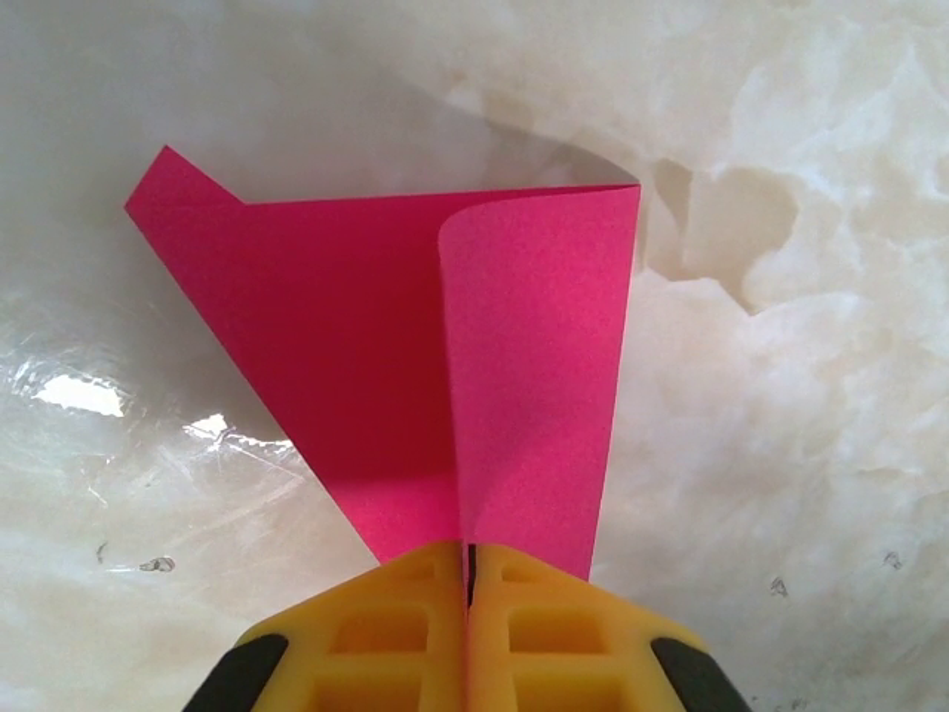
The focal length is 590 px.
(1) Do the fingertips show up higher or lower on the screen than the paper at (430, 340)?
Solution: lower
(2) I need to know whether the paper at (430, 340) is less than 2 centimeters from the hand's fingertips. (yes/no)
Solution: no
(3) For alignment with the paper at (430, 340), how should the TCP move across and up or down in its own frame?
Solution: left 0.7 centimeters, then up 2.9 centimeters
